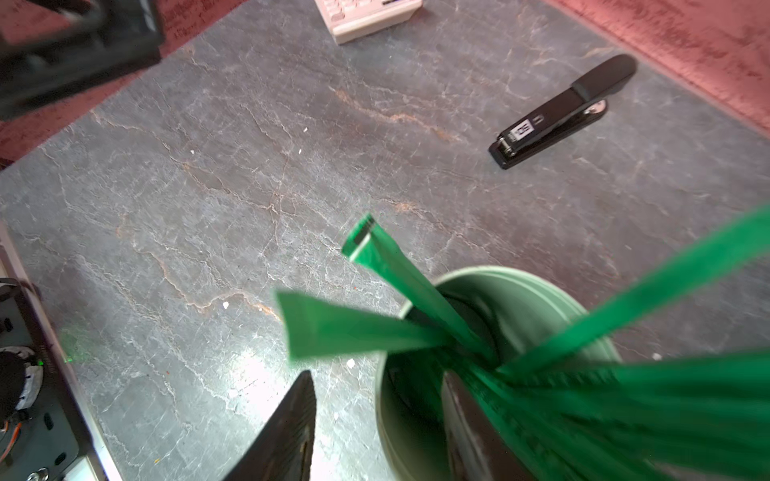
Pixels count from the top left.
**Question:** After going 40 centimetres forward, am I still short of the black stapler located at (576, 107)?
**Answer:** No

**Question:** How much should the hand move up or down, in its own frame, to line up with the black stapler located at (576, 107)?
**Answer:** 7.4 centimetres up

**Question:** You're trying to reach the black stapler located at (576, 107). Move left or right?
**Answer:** right

